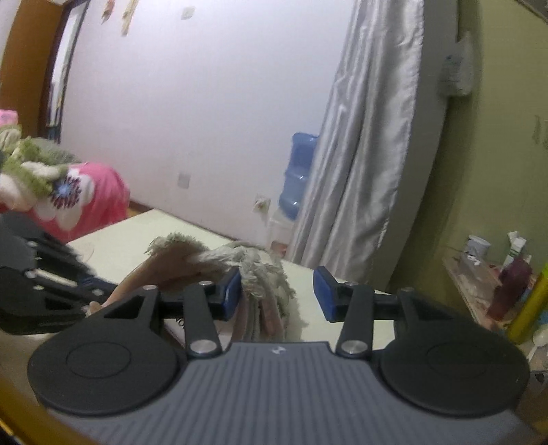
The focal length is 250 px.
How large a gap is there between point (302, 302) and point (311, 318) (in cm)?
3.0

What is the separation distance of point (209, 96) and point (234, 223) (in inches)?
29.62

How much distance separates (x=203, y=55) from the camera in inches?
49.14

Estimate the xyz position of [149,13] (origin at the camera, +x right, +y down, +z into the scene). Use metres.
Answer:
(-0.931, -1.453, 1.235)

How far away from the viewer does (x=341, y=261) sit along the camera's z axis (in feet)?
2.55

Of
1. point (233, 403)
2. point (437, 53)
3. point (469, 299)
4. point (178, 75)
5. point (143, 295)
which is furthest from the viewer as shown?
point (178, 75)

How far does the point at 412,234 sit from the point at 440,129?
19.47 inches

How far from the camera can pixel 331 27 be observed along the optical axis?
103.2 cm

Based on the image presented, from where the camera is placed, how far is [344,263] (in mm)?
755

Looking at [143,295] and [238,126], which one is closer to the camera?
[143,295]

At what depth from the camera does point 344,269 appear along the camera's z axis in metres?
0.76

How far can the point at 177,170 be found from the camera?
1.50m

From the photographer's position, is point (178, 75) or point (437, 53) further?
point (178, 75)

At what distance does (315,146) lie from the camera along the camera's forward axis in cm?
99.7

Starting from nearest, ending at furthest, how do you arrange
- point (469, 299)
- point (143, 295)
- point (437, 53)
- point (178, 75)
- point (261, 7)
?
point (143, 295), point (469, 299), point (437, 53), point (261, 7), point (178, 75)

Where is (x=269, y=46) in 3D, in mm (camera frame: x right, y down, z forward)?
(-51, -884, 1144)

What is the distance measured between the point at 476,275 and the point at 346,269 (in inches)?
16.18

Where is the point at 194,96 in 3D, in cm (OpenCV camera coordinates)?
(-49.7, -68.9, 133.3)

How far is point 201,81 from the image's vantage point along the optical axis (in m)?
1.29

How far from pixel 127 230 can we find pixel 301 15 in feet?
4.35

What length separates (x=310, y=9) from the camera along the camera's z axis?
3.365 ft

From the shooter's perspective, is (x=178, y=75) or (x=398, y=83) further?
(x=178, y=75)

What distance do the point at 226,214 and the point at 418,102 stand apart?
1.17 meters
